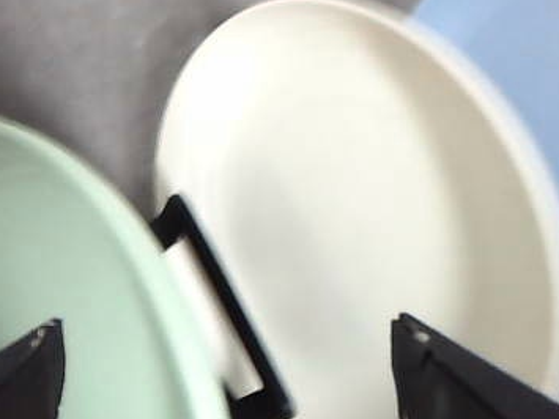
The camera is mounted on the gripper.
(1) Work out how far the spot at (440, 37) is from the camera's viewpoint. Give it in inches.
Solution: 14.7in
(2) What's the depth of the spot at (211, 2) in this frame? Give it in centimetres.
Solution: 44.9cm
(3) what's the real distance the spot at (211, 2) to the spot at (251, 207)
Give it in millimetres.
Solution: 181mm
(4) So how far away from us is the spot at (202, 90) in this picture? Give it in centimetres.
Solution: 31.2cm
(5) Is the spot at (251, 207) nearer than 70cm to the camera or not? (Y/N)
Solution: Y
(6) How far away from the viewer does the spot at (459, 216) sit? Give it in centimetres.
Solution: 25.1cm
